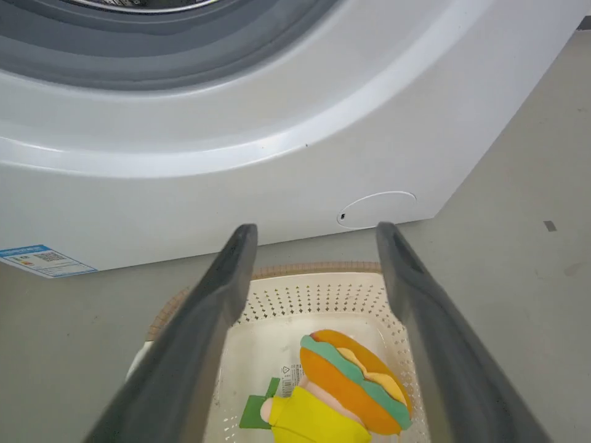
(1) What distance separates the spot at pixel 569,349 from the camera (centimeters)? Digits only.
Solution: 39.2
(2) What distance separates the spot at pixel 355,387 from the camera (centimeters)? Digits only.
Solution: 32.2
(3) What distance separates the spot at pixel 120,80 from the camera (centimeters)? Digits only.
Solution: 22.4
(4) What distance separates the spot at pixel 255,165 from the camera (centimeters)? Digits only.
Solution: 29.4
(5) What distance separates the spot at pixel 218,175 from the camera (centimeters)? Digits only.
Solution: 30.3
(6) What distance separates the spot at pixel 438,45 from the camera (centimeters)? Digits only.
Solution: 20.2
